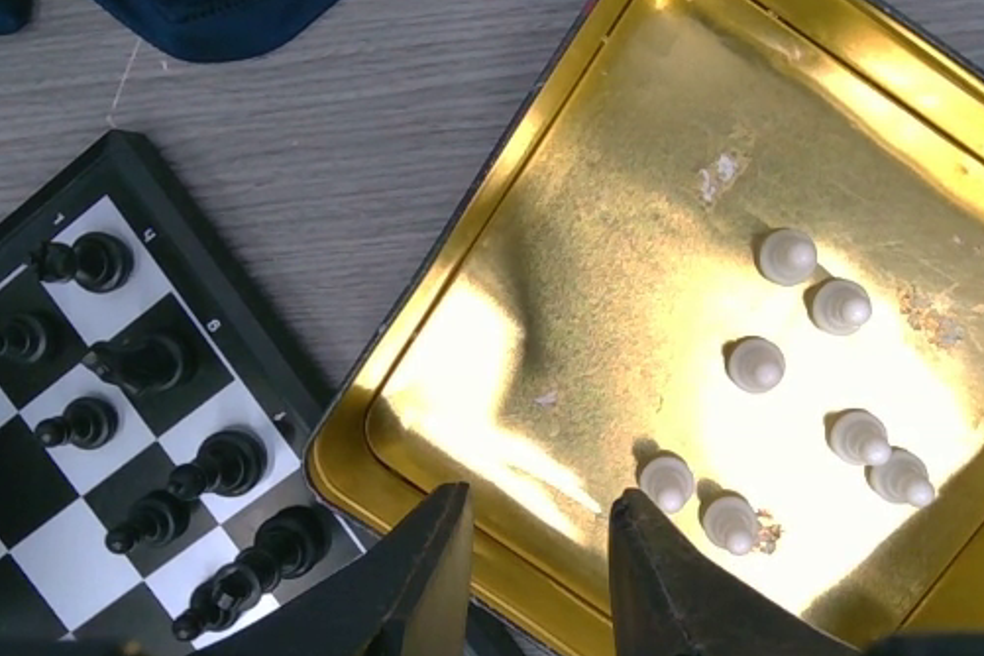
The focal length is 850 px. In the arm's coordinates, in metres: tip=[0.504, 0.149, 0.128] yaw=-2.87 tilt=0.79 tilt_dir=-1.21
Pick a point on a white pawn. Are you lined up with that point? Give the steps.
White pawn: pixel (790, 248)
Where the gripper would land if it went straight down: (573, 429)
Gap right in the image: about 0.061 m
Gap up in the image: about 0.052 m
Image right, in the arm's axes = (cos(yaw), sin(yaw)) = (cos(-2.87), sin(-2.87)) = (-0.963, -0.268)
Image up, in the arm's axes = (-sin(yaw), cos(yaw)) = (0.268, -0.963)
Move = gap right * image right + gap up * image up = 0.061 * (-0.963, -0.268) + 0.052 * (0.268, -0.963) = (-0.045, -0.066) m
New position = tip + move = (0.504, 0.149) + (-0.045, -0.066) = (0.459, 0.083) m
Distance to move = sqrt((-0.045)^2 + (-0.066)^2) = 0.080 m
Lined up (within 0.02 m)? 0.080 >= 0.02, so no
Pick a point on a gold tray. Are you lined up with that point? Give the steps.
Gold tray: pixel (743, 110)
Where the gripper would land if it went straight down: (573, 429)
Gap right in the image: about 0.048 m
Gap up in the image: about 0.090 m
Image right, in the arm's axes = (cos(yaw), sin(yaw)) = (cos(-2.87), sin(-2.87)) = (-0.963, -0.268)
Image up, in the arm's axes = (-sin(yaw), cos(yaw)) = (0.268, -0.963)
Move = gap right * image right + gap up * image up = 0.048 * (-0.963, -0.268) + 0.090 * (0.268, -0.963) = (-0.022, -0.100) m
New position = tip + move = (0.504, 0.149) + (-0.022, -0.100) = (0.482, 0.049) m
Distance to move = sqrt((-0.022)^2 + (-0.100)^2) = 0.102 m
Lined up (within 0.02 m)? 0.102 >= 0.02, so no
